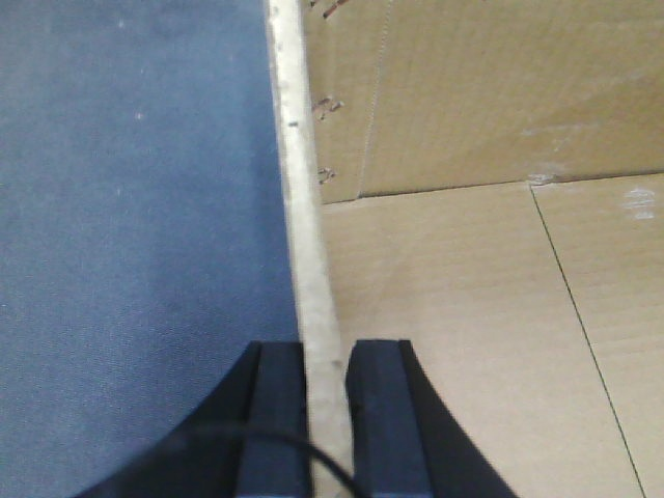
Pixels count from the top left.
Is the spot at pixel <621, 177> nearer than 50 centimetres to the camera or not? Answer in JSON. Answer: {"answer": true}
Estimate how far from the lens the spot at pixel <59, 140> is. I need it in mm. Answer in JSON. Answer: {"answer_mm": 511}
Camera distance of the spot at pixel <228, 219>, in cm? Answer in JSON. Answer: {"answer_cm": 44.8}
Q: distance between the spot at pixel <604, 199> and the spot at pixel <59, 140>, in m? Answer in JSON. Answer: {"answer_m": 0.481}
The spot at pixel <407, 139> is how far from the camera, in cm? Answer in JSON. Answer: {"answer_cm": 27.9}
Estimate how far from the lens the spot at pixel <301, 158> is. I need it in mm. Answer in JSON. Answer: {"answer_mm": 113}
